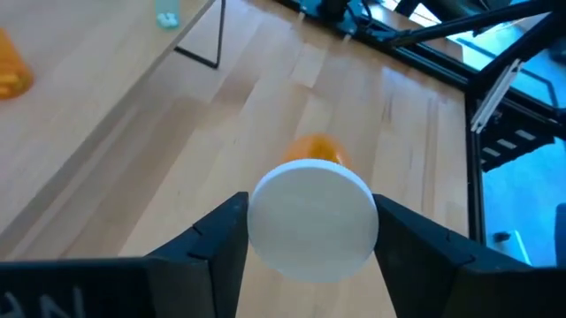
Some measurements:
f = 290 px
<question>Need the closer of the spot at (x=550, y=189) and the spot at (x=20, y=93) to the camera.
(1) the spot at (x=550, y=189)
(2) the spot at (x=20, y=93)</question>
<answer>2</answer>
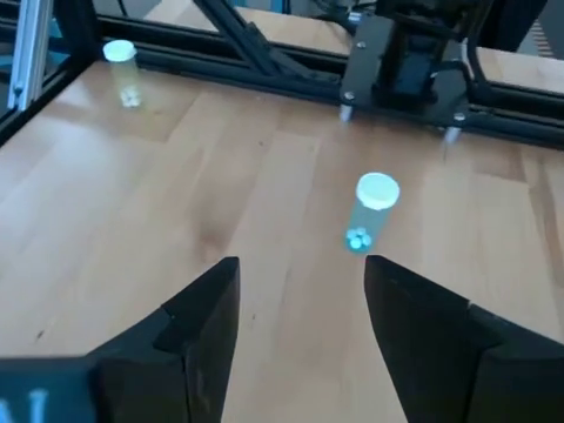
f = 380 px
<question>Need the closer of the spot at (x=378, y=146) and the spot at (x=73, y=207) to the camera.
(1) the spot at (x=378, y=146)
(2) the spot at (x=73, y=207)</question>
<answer>2</answer>
